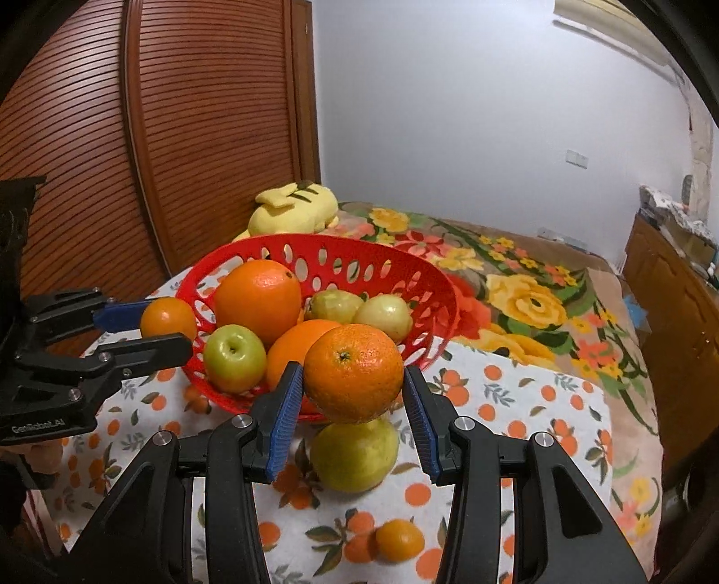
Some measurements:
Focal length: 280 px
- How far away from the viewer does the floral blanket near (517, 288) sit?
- 0.842m
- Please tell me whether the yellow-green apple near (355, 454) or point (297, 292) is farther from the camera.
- point (297, 292)
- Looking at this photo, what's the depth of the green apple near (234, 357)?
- 0.175m
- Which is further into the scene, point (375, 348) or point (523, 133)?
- point (523, 133)
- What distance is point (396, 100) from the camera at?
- 1.573m
